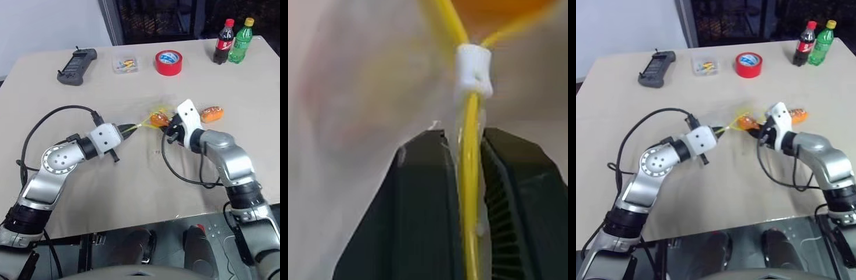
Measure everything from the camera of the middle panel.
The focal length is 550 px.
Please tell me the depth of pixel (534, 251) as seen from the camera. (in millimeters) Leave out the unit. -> 67
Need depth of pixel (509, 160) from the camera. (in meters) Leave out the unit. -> 0.080
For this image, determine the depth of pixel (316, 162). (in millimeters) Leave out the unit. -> 261
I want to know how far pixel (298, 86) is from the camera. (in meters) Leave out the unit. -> 0.315
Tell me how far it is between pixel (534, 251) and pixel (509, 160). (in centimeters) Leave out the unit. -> 1.7
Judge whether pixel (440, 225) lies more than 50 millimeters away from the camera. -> Yes
